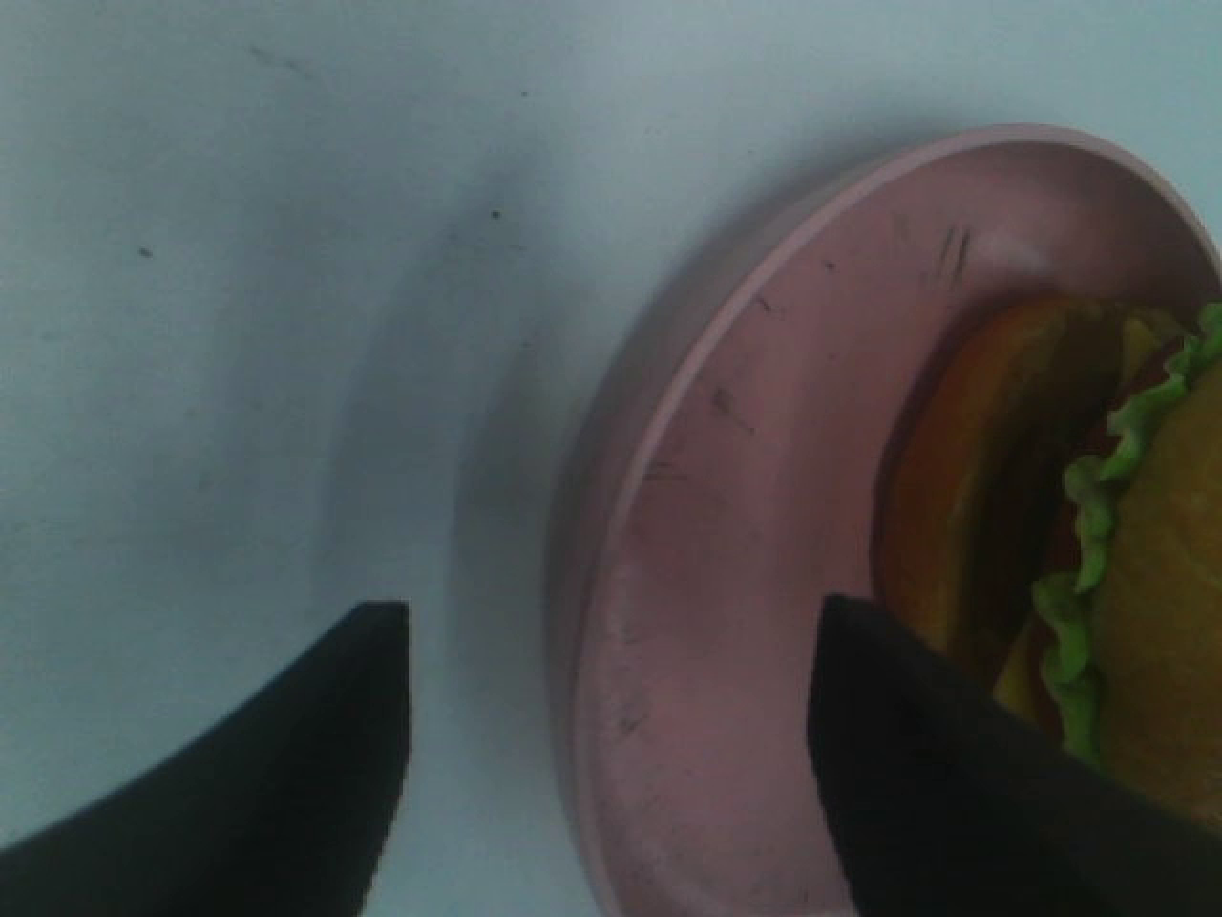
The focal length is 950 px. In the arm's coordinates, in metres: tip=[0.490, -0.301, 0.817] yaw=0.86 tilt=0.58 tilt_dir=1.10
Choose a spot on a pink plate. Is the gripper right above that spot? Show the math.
Pink plate: at (724, 574)
Going straight down, the gripper lands at: (444, 545)
Offset right in the image ≈ 0.057 m
Offset up in the image ≈ -0.016 m
Image right, in the arm's axes = (cos(yaw), sin(yaw)) = (cos(0.86), sin(0.86)) = (0.652, 0.758)
Image up, in the arm's axes = (-sin(yaw), cos(yaw)) = (-0.758, 0.652)
Move = offset right × image right + offset up × image up = 0.057 × (0.652, 0.758) + (-0.016) × (-0.758, 0.652) = (0.049, 0.033) m
Goal = tip + move = (0.490, -0.301) + (0.049, 0.033) = (0.539, -0.268) m
Distance to move = √(0.049² + 0.033²) = 0.059 m
Lined up (within 0.02 m)? 0.059 ≥ 0.02, so no
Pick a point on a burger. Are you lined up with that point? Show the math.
Burger: at (1127, 554)
Going straight down, the gripper lands at: (444, 545)
Offset right in the image ≈ 0.092 m
Offset up in the image ≈ 0.001 m
Image right, in the arm's axes = (cos(yaw), sin(yaw)) = (cos(0.86), sin(0.86)) = (0.652, 0.758)
Image up, in the arm's axes = (-sin(yaw), cos(yaw)) = (-0.758, 0.652)
Move = offset right × image right + offset up × image up = 0.092 × (0.652, 0.758) + 0.001 × (-0.758, 0.652) = (0.059, 0.070) m
Goal = tip + move = (0.490, -0.301) + (0.059, 0.070) = (0.549, -0.231) m
Distance to move = √(0.059² + 0.070²) = 0.092 m
Lined up (within 0.02 m)? 0.092 ≥ 0.02, so no
